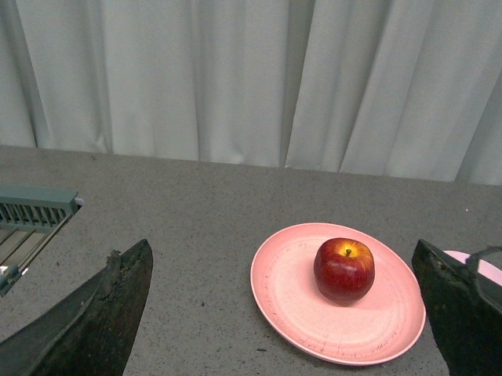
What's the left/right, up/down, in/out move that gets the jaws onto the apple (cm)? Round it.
right 10, down 20 and forward 21
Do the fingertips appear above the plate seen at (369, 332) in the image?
yes
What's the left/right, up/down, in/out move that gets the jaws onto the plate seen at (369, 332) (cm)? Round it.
right 14, down 27 and forward 17
